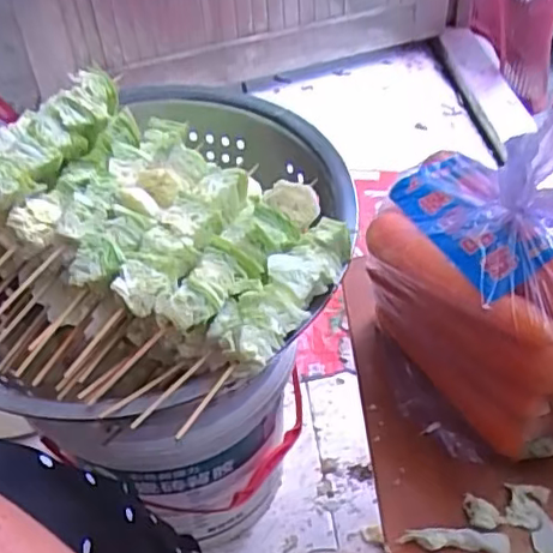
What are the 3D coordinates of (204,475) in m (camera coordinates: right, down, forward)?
(-0.065, 0.180, 0.637)

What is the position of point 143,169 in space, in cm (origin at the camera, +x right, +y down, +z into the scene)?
(-9.7, -7.7, 53.0)

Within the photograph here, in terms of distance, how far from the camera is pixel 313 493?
783 mm

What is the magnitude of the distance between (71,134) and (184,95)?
0.155m

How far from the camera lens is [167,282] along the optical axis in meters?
0.472

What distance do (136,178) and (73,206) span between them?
1.92 inches

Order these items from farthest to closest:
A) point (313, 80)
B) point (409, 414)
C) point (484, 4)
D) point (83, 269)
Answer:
point (484, 4)
point (313, 80)
point (409, 414)
point (83, 269)

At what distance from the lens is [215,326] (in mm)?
471

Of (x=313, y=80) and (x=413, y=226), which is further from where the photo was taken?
(x=313, y=80)

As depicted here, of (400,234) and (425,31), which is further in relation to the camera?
(425,31)

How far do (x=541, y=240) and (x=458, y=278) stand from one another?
5.4 cm

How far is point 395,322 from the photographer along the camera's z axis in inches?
22.77

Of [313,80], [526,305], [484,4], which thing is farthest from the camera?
[484,4]

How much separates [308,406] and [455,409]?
1.181 ft

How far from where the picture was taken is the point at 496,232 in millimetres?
451

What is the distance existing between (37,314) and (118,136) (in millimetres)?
155

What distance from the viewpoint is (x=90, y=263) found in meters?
0.482

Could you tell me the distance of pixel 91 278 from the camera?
1.585 feet

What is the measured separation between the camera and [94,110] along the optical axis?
54.2 centimetres

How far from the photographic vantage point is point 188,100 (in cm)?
65.2

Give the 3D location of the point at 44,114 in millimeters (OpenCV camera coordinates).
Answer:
(-169, -117, 536)

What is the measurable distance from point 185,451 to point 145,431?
4.3 centimetres

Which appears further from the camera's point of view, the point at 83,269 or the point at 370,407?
the point at 370,407
